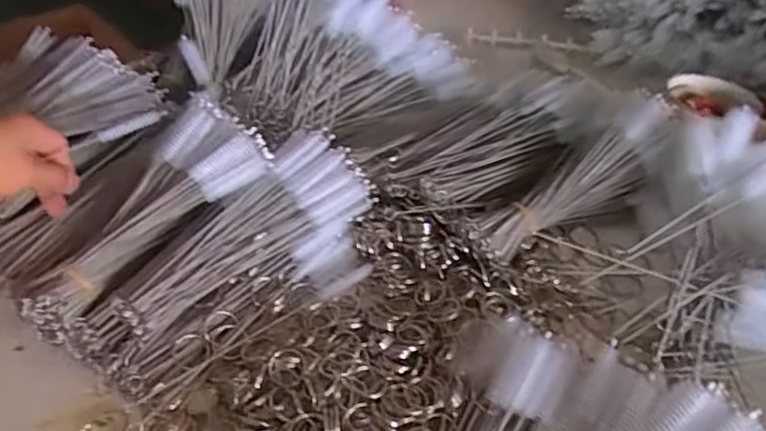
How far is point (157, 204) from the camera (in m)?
0.442
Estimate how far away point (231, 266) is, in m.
0.422
